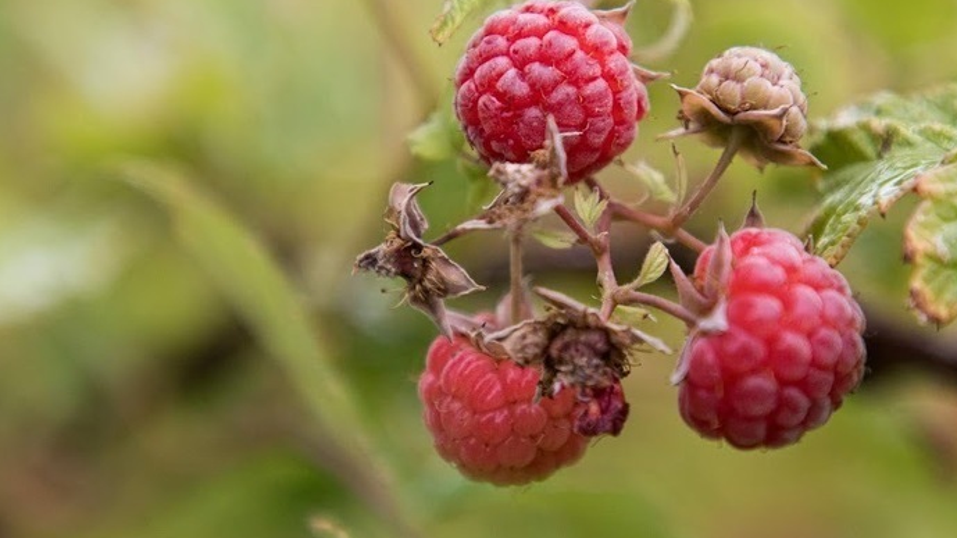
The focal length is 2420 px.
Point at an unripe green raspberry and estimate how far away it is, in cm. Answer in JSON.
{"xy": [749, 106], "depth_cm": 19.7}
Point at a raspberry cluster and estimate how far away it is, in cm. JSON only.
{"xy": [575, 346], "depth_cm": 19.0}
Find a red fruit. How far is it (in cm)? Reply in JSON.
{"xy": [771, 345], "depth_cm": 18.8}
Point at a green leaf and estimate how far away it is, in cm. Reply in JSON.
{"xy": [263, 305], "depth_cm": 23.8}
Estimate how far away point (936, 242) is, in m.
0.195
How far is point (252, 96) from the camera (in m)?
0.330
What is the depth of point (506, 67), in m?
0.197
